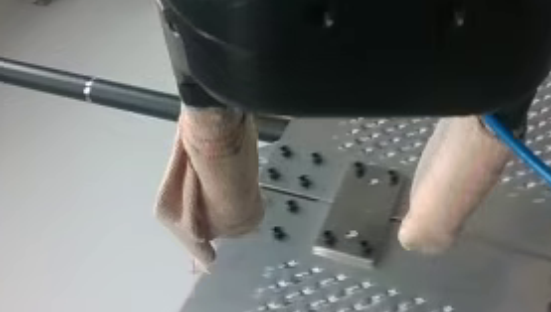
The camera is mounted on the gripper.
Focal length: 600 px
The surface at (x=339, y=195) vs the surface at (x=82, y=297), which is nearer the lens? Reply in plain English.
The nearer one is the surface at (x=339, y=195).
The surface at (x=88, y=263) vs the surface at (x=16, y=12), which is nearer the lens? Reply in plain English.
The nearer one is the surface at (x=88, y=263).
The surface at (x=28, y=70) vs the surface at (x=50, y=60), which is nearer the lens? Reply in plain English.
The nearer one is the surface at (x=28, y=70).
